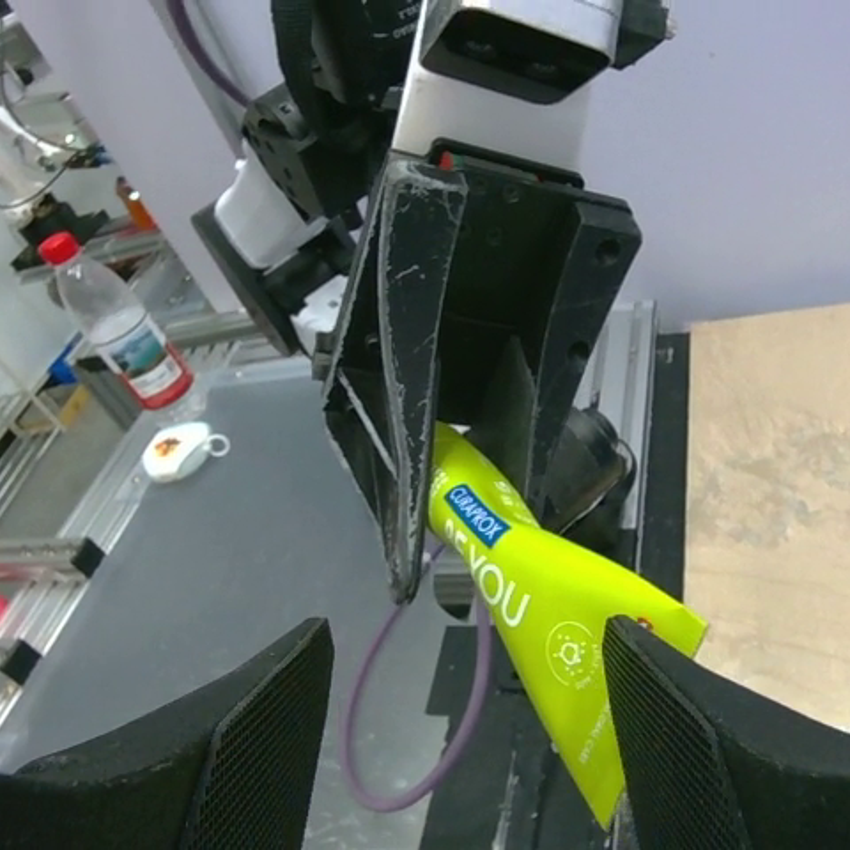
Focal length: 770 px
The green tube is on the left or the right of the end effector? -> right
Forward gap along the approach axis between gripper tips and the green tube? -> 1.8 centimetres
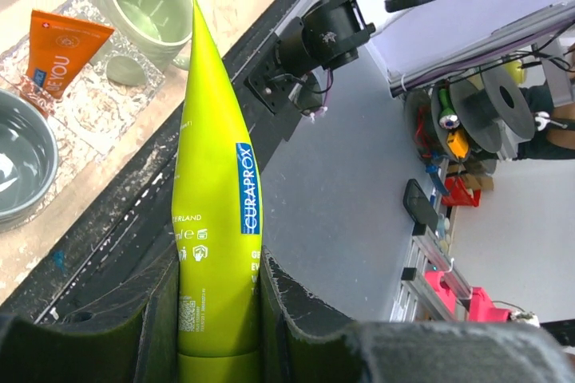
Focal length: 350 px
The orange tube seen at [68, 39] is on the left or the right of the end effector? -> left
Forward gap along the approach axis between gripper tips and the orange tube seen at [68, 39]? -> 13.9 centimetres
